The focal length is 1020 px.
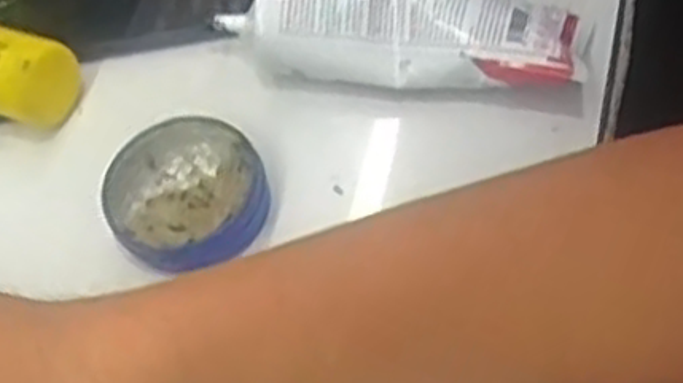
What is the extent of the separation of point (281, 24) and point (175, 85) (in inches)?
2.65

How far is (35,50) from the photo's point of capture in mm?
450

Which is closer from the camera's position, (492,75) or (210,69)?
(492,75)

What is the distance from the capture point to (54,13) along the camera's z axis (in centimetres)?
49.3

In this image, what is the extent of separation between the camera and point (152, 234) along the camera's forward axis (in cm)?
42.1

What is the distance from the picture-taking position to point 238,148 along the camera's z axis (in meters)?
0.43

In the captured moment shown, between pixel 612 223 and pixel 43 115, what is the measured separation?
10.04 inches

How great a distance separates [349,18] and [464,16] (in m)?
0.05

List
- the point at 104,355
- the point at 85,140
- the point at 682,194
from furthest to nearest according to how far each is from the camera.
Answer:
the point at 85,140 > the point at 682,194 > the point at 104,355

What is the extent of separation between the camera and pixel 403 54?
0.43m

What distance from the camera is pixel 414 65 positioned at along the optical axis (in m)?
0.43

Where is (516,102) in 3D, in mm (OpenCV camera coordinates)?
(73, -37, 425)

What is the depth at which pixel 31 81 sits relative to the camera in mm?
447

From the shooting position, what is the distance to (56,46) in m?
0.46

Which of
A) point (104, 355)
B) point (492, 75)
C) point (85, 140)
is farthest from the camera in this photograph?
point (85, 140)

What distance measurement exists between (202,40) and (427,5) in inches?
4.29

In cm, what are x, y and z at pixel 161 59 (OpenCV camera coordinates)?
(-8.0, -5.9, 48.4)

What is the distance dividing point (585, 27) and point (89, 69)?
0.22 metres

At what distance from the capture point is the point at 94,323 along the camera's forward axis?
0.27 m

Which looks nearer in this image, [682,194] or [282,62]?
[682,194]

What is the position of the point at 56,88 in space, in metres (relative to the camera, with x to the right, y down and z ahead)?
(-0.119, -0.043, 0.456)

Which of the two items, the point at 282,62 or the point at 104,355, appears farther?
the point at 282,62

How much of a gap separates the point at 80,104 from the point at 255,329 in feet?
0.77
